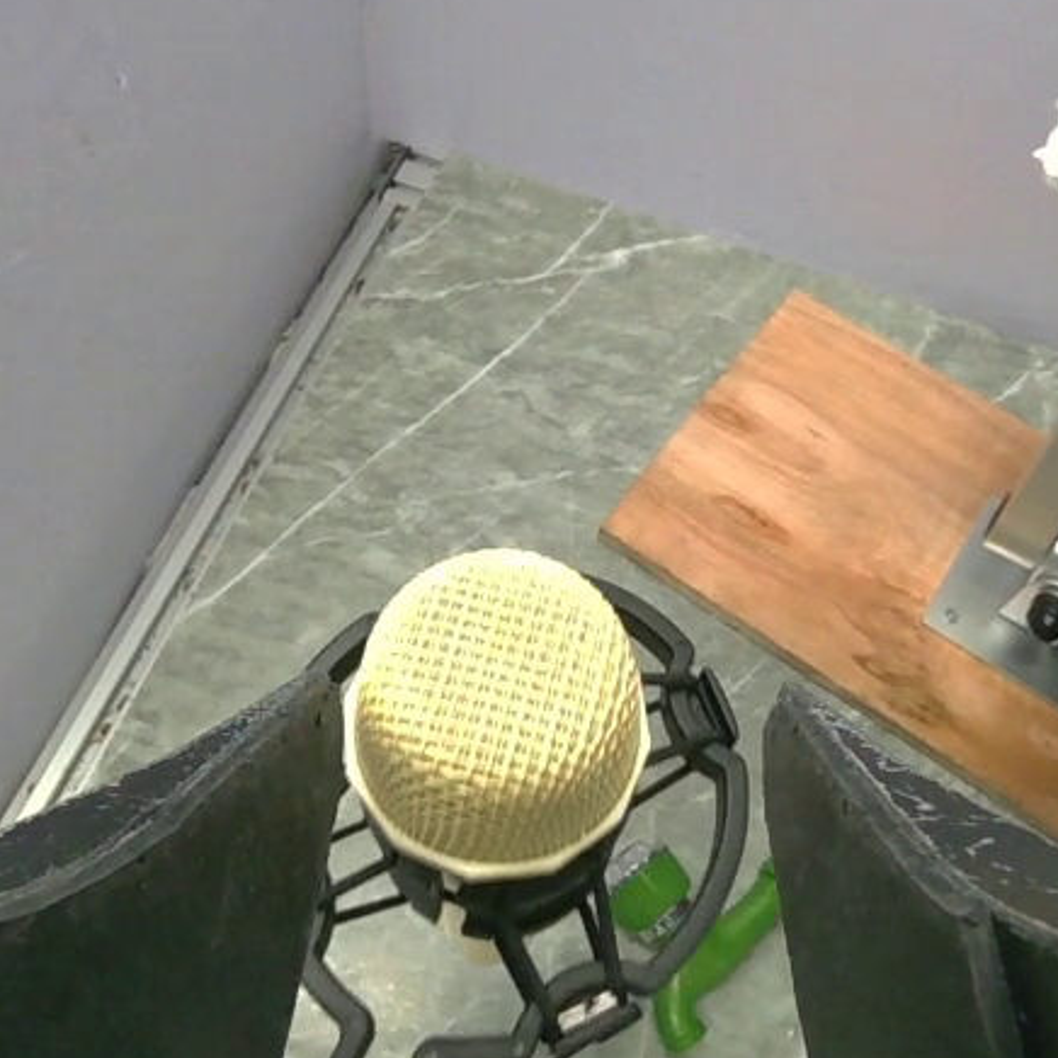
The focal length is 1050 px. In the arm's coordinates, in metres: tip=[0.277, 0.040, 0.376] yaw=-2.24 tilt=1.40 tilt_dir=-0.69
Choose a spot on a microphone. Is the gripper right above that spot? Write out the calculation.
Microphone: at (493, 707)
Going straight down, the gripper lands at: (553, 696)
Gap right in the picture ≈ -0.009 m
Gap up in the picture ≈ -0.002 m
Picture right, in the arm's axes = (cos(yaw), sin(yaw)) = (cos(-2.24), sin(-2.24)) = (-0.620, -0.784)
Picture up, in the arm's axes = (-sin(yaw), cos(yaw)) = (0.784, -0.620)
Move = gap right × picture right + gap up × picture up = -0.009 × (-0.620, -0.784) + (-0.002) × (0.784, -0.620) = (0.004, 0.008) m
New position = tip + move = (0.277, 0.040) + (0.004, 0.008) = (0.281, 0.048) m
Distance to move = √(0.004² + 0.008²) = 0.009 m
Lined up (within 0.02 m)? 0.009 < 0.02, so yes
